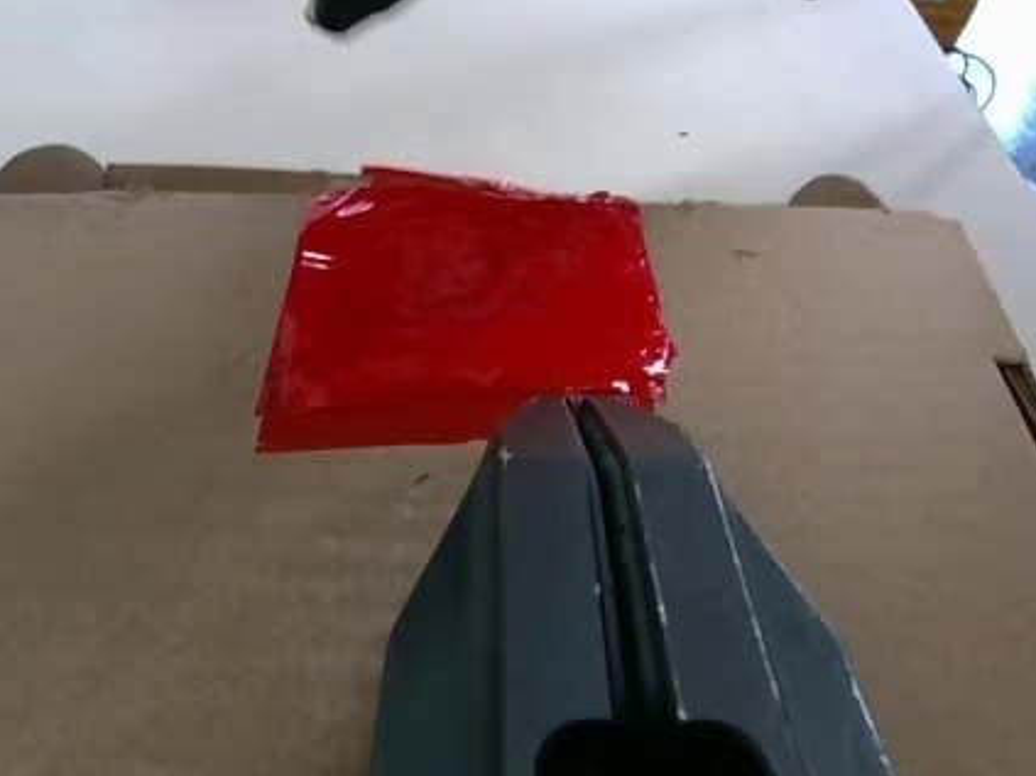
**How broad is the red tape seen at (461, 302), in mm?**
46 millimetres

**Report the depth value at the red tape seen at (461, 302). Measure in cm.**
12.0 centimetres

